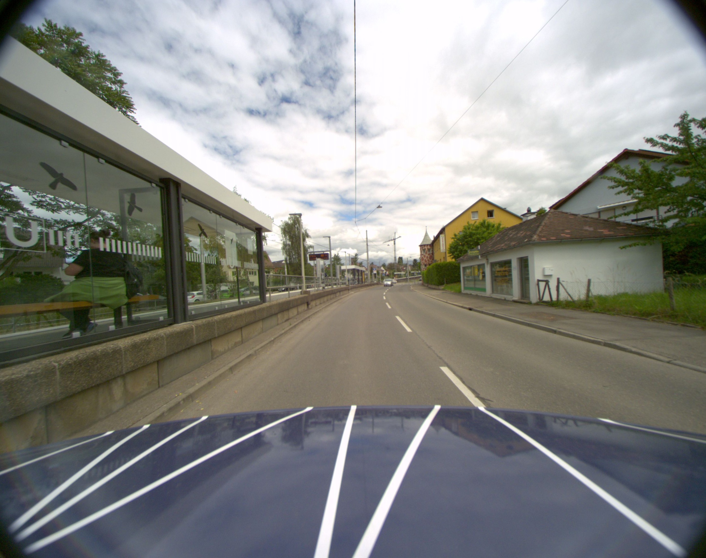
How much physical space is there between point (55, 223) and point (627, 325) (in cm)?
2886

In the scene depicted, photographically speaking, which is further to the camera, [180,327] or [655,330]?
[655,330]

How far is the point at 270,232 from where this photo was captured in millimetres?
7964

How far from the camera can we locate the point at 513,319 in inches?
330

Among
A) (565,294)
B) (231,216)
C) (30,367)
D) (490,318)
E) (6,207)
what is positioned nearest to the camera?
(30,367)

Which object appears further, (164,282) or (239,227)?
(239,227)

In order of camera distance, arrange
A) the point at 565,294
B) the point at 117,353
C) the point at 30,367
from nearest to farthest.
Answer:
the point at 30,367 < the point at 117,353 < the point at 565,294

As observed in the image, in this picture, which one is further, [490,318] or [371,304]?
[371,304]

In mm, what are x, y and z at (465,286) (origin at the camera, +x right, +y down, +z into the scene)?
(8950, 386, 19889)

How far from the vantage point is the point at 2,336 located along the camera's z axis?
2363mm

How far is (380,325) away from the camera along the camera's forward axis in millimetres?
8798

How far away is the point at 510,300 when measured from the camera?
12736 mm

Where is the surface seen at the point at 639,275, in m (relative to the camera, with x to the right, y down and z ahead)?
(11.76, -0.26, 10.21)

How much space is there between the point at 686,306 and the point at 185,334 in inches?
423

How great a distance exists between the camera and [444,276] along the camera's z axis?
26.8 metres

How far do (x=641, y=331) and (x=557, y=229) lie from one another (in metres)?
6.68

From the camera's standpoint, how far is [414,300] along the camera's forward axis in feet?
58.5

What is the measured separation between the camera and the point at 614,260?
10.3 meters

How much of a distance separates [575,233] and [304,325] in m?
12.1

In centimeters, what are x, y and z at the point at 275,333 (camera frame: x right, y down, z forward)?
(-239, 158, 754)

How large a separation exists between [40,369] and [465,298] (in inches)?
662

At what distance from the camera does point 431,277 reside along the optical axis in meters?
31.6

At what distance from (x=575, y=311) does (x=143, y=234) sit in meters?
44.8
